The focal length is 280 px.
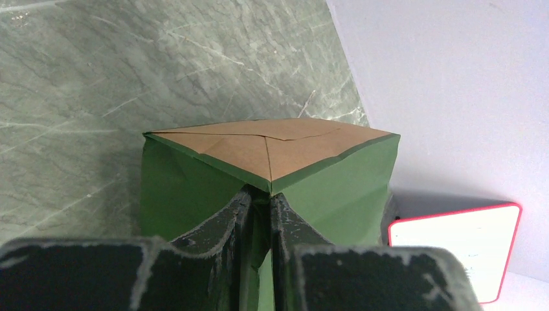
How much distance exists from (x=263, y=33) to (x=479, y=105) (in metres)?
0.388

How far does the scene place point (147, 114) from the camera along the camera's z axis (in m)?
0.237

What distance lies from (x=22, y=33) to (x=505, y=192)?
799 mm

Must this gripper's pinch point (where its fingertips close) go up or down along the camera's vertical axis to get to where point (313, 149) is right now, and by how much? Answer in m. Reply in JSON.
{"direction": "up", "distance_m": 0.023}

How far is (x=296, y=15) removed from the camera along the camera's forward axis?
0.378 meters

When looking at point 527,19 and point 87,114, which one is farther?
point 527,19

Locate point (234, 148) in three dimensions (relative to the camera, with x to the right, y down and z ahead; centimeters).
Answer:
(-2.4, -0.6, 16.9)

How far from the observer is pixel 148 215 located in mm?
206

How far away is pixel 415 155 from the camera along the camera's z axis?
2.074ft

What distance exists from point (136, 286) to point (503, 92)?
1.832 feet

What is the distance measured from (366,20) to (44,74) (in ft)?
1.385

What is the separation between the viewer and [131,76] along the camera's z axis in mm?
223

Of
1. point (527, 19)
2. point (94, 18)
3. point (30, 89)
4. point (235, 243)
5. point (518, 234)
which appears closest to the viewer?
point (235, 243)

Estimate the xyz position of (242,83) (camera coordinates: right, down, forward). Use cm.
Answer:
(-3.5, -8.3, 31.6)

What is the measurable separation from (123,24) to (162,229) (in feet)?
0.523

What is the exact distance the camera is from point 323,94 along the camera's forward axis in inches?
17.80

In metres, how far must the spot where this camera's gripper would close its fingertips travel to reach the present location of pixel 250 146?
0.034

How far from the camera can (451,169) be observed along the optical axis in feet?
2.033

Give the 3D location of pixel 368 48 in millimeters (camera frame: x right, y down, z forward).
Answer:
(161, -185, 472)

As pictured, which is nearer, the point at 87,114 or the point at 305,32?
the point at 87,114

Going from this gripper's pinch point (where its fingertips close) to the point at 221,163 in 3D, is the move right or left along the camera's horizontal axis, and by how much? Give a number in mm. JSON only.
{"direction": "left", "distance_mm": 21}

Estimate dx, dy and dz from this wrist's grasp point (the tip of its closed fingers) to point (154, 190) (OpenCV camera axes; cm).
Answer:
(-7.7, 0.6, 4.5)

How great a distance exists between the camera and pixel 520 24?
1.157ft

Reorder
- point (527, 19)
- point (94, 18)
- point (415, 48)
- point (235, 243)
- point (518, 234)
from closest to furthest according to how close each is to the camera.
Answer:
point (235, 243) < point (94, 18) < point (527, 19) < point (415, 48) < point (518, 234)

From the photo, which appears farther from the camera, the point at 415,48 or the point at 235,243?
the point at 415,48

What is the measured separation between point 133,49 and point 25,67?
7.2 centimetres

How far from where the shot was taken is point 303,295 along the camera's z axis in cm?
3.1
